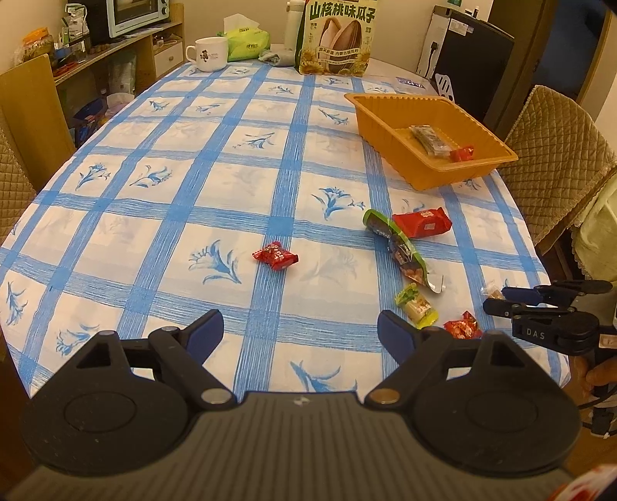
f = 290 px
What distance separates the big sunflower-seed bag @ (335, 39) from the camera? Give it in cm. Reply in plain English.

The big sunflower-seed bag @ (335, 39) appears at a camera distance of 57.6 centimeters.

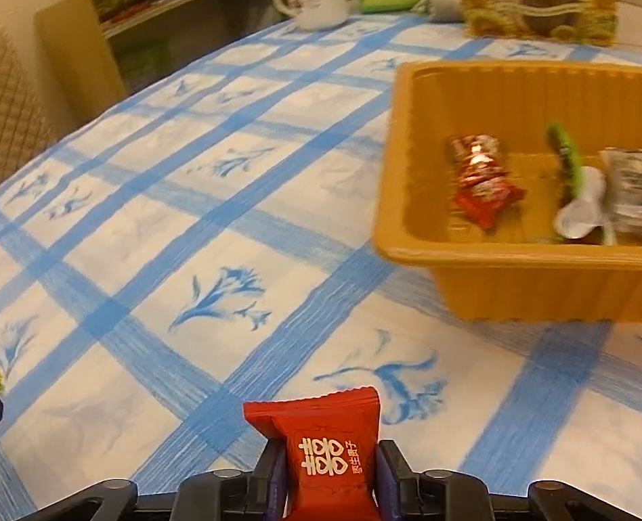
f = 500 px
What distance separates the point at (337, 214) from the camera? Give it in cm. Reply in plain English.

The point at (337, 214) appears at a camera distance of 33.1 centimeters.

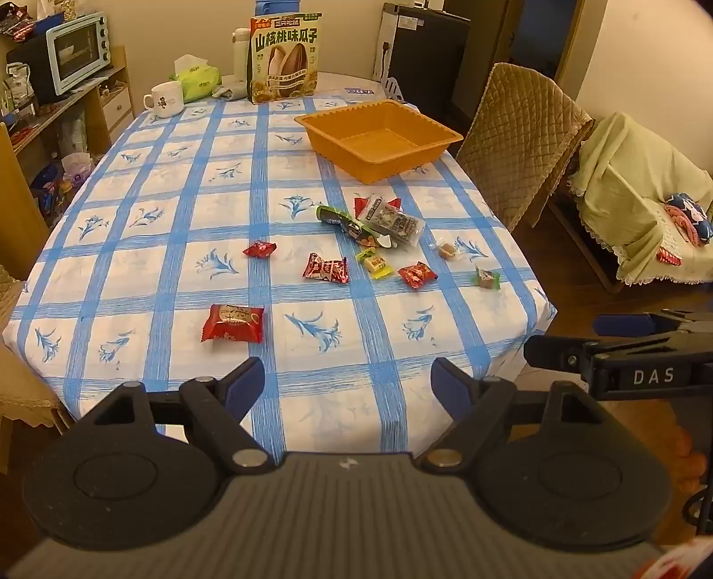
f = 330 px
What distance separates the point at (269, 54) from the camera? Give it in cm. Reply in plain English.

The point at (269, 54) appears at a camera distance of 68.0 centimeters.

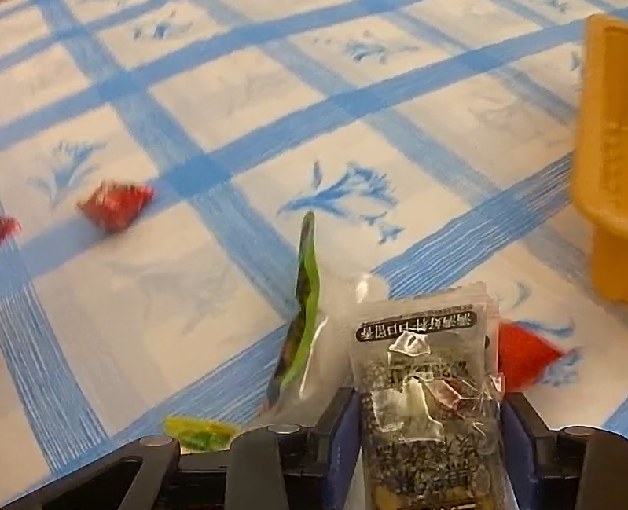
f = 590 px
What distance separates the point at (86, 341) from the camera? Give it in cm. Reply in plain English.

The point at (86, 341) appears at a camera distance of 23.8 centimeters.

